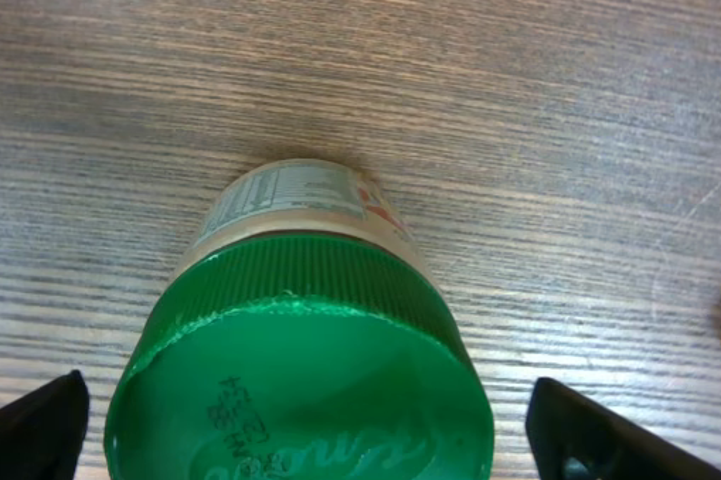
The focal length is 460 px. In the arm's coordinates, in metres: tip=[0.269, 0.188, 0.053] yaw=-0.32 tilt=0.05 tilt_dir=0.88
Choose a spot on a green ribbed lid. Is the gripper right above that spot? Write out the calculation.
Green ribbed lid: pixel (301, 383)
Spot straight below the gripper: (306, 400)
Gap right in the image ≈ -0.001 m
Gap up in the image ≈ 0.022 m
Image right, in the arm's axes = (cos(yaw), sin(yaw)) = (cos(-0.32), sin(-0.32)) = (0.949, -0.315)
Image up, in the arm's axes = (-sin(yaw), cos(yaw)) = (0.315, 0.949)
Move = gap right * image right + gap up * image up = -0.001 * (0.949, -0.315) + 0.022 * (0.315, 0.949) = (0.006, 0.021) m
New position = tip + move = (0.269, 0.188) + (0.006, 0.021) = (0.275, 0.209) m
Length of the move = sqrt(0.006^2 + 0.021^2) = 0.022 m
Lined up (within 0.02 m)? 0.022 >= 0.02, so no
